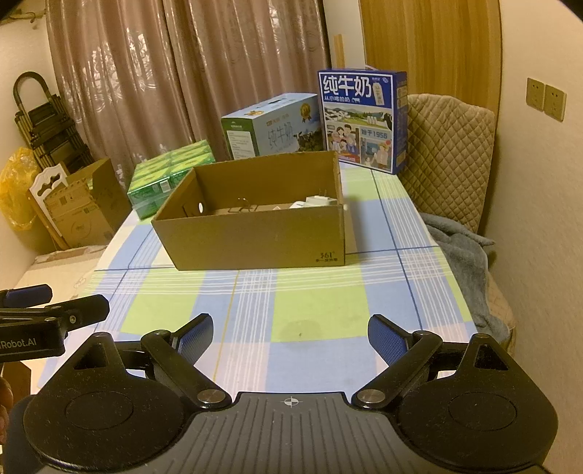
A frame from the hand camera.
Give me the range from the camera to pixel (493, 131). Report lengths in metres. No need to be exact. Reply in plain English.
Looking through the camera, pixel (493, 131) is about 0.65 metres away.
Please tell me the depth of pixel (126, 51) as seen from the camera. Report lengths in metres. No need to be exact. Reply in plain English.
The distance between the lens and pixel (126, 51) is 1.11 metres.
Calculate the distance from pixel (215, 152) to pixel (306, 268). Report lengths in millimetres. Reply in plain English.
Straight-line distance, pixel (215, 152) to pixel (306, 268): 1387 millimetres.
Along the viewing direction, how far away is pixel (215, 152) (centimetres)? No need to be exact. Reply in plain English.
The distance from the camera to pixel (215, 152) is 160 centimetres.
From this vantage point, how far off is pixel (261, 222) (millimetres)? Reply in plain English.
The camera sees pixel (261, 222) at a depth of 418 millimetres.
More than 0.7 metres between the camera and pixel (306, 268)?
No.
